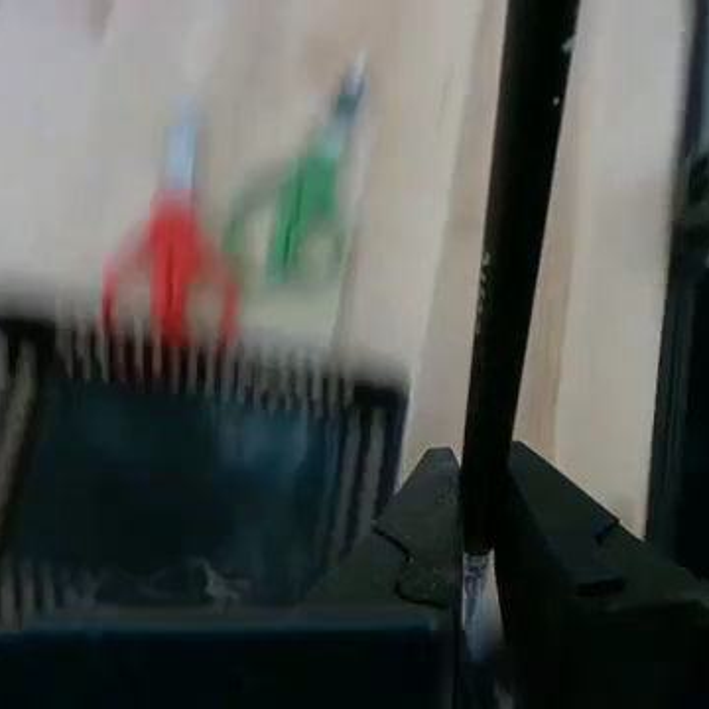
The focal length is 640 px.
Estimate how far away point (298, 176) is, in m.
0.310
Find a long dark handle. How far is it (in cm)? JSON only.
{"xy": [540, 38], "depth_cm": 6.6}
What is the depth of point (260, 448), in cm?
28.3
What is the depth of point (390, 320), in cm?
31.6
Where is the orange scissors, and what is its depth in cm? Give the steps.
Pixel: (176, 255)
Edges: (170, 130), (170, 343)
Span in the image = 343 - 130 = 213 px
Real span: about 10.1 cm
Depth = focal length * real span / span in the image = 640 * 10.1 / 213 = 30.3 cm
